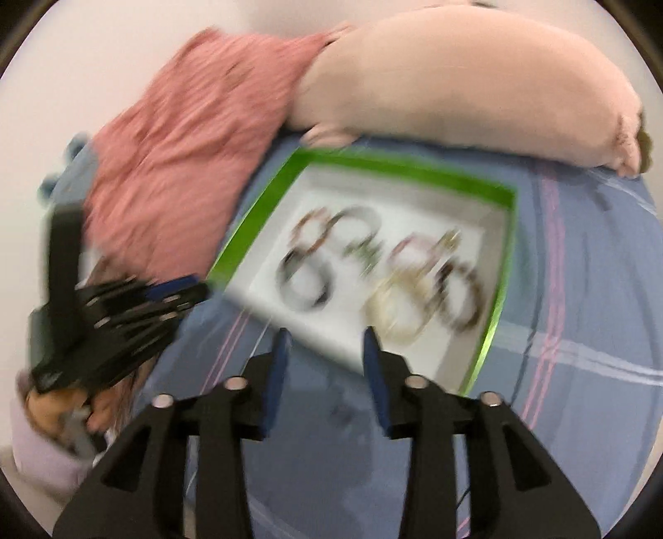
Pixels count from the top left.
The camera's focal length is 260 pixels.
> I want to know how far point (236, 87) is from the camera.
Maybe 33.1 cm.
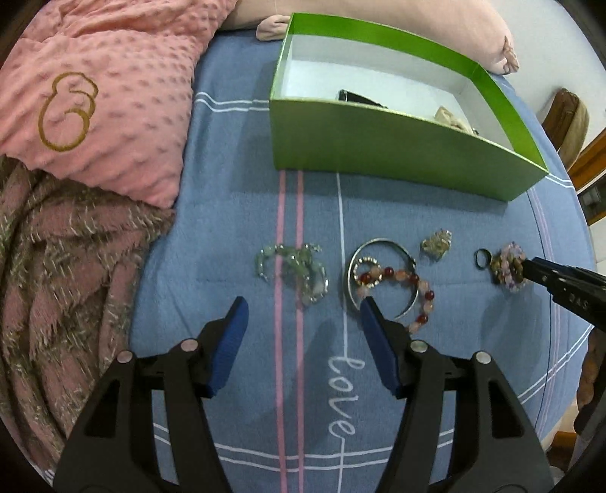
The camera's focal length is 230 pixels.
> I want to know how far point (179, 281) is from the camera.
Maybe 14.9 cm.
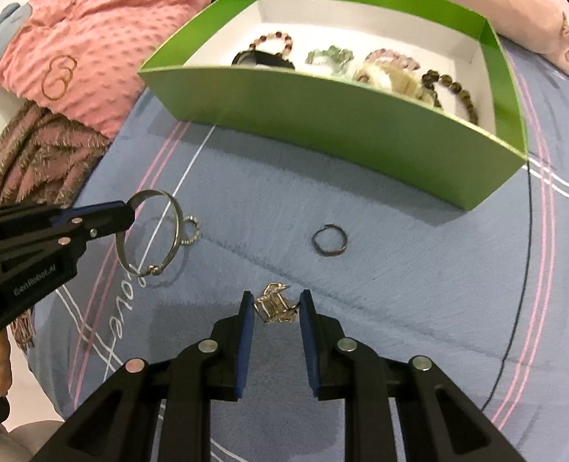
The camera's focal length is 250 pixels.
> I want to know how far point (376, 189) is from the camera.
Maybe 15.9 cm.
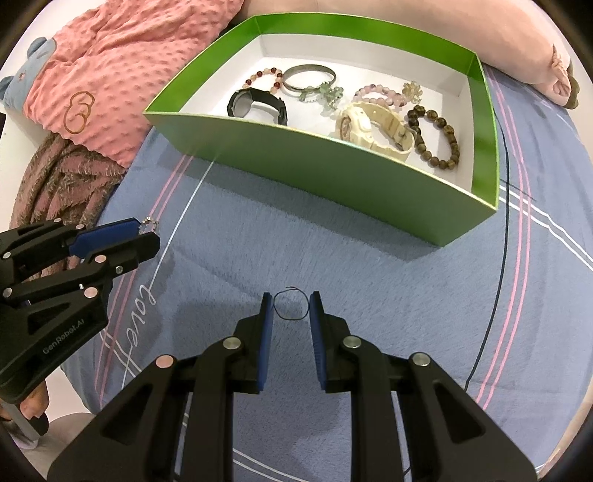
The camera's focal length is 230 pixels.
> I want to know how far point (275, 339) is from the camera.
Maybe 15.3 cm.
